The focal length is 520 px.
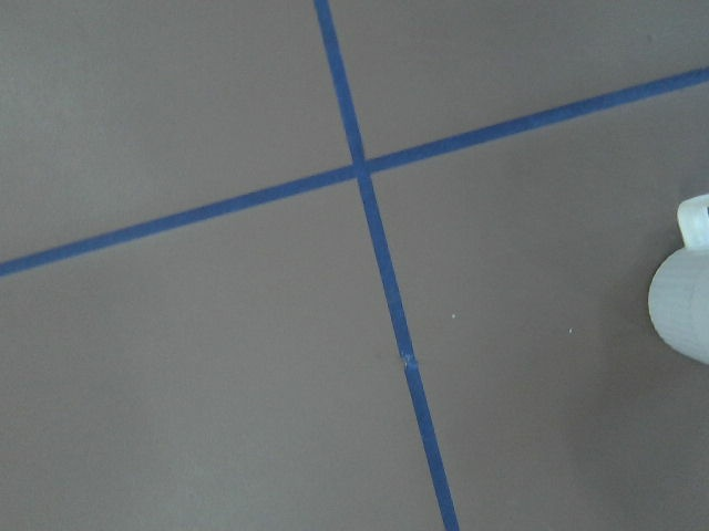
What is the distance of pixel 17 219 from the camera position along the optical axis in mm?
379

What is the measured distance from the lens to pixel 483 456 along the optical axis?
0.357 metres

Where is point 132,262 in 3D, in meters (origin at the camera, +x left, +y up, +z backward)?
(0.161, 0.004, -0.374)

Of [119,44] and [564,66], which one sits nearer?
[564,66]

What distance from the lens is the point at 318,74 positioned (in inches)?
14.15

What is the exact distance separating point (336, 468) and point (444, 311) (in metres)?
0.135

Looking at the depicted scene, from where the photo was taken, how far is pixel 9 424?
38.4 cm

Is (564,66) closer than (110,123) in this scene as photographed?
Yes

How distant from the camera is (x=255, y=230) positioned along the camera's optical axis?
0.366 m

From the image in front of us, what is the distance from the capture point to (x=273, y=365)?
367 mm

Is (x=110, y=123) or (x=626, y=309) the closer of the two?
(x=626, y=309)

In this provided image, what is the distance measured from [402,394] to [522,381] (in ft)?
0.270

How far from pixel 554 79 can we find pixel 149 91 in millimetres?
283

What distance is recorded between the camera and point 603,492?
0.351 m

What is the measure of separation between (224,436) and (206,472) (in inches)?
1.19

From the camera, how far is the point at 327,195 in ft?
1.185

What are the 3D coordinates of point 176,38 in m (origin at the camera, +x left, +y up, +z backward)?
(0.127, 0.165, -0.367)

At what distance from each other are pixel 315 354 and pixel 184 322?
0.098 metres

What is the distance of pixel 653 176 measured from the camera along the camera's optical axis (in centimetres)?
34.3

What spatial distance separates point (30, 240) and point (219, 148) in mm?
158

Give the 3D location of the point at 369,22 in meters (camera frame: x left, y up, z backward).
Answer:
(-0.010, 0.170, -0.355)
